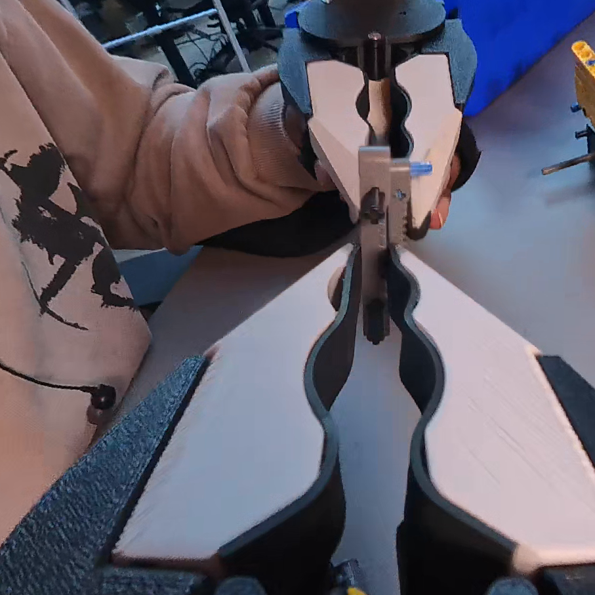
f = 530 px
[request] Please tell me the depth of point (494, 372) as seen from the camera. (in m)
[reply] 0.087 m
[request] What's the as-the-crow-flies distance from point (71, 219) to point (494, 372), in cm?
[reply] 33.0 cm
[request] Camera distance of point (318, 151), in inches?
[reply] 8.8 in
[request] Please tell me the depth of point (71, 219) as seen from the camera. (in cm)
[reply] 36.2 cm
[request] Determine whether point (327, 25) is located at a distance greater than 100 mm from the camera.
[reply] yes
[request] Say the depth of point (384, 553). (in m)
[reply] 0.197 m
